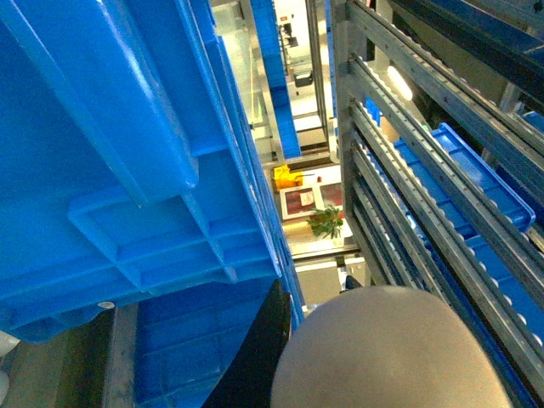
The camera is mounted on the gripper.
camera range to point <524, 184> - 0.43 m.
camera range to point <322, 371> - 0.06 m.
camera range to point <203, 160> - 0.14 m.
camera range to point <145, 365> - 0.30 m.
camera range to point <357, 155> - 1.09 m.
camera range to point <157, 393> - 0.29 m.
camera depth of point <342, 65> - 0.89 m.
